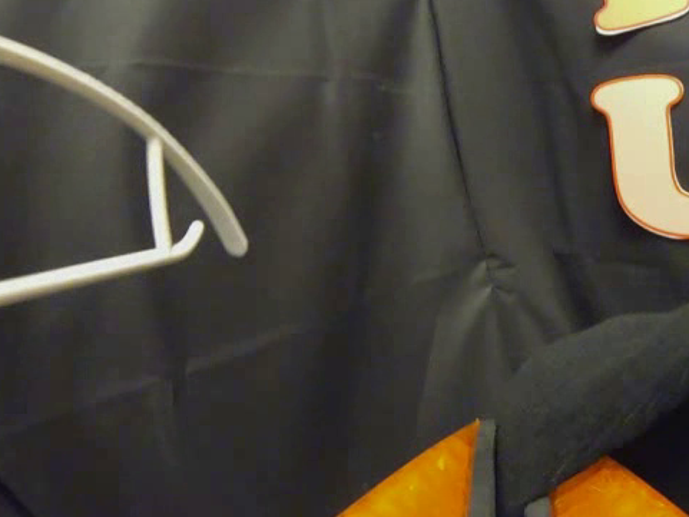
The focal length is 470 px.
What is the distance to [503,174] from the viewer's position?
83.9 cm

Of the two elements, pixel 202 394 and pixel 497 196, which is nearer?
pixel 202 394

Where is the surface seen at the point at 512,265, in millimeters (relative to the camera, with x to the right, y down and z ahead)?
(332, 19, 871)

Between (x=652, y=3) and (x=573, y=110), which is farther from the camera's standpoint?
(x=573, y=110)

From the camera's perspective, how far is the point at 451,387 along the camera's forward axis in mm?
823

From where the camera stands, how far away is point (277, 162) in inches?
24.76

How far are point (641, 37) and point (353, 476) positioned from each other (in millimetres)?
950

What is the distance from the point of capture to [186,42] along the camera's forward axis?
1.741 ft

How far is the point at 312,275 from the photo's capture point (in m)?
0.660

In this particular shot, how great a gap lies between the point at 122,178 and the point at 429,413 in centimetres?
65.3

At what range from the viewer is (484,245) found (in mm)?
906

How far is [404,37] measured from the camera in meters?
0.817

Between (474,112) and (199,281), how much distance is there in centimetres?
64.4

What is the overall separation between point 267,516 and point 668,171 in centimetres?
85.6

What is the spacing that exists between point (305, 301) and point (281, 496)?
12.95 inches

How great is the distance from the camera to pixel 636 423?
9.3cm

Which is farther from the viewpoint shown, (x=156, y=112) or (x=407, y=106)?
(x=407, y=106)

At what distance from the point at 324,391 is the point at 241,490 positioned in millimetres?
215

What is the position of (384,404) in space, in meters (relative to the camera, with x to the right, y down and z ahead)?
(0.051, 0.272, 0.723)

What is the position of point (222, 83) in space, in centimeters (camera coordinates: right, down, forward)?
(-18.2, -25.5, 57.2)

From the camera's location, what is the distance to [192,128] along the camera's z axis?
543 millimetres
